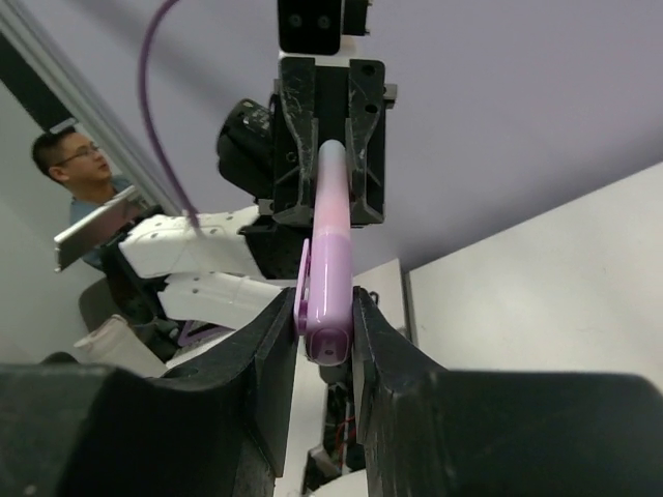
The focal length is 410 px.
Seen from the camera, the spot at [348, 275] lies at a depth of 13.9 cm.
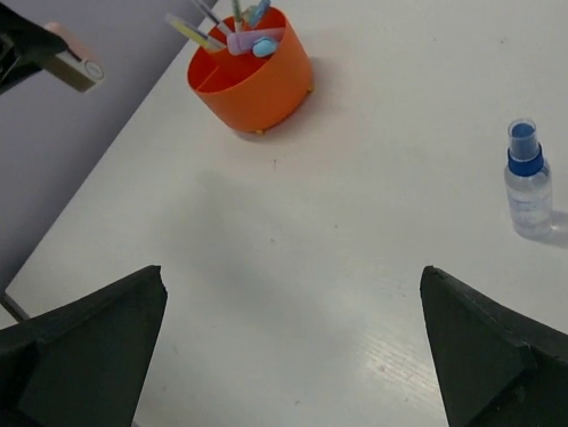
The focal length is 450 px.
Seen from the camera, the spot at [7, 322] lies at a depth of 66.7 cm.
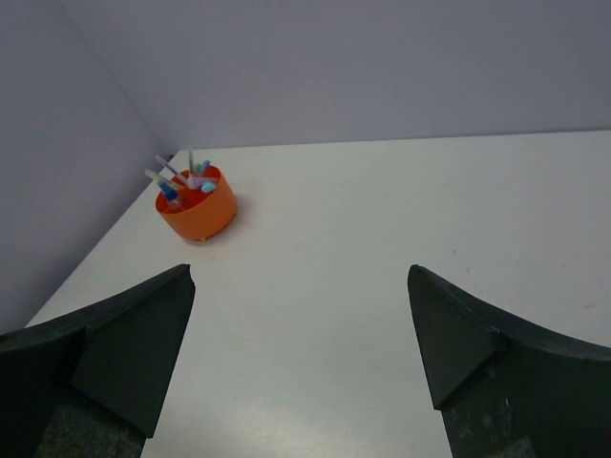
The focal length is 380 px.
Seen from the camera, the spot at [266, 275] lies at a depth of 65.6 cm.
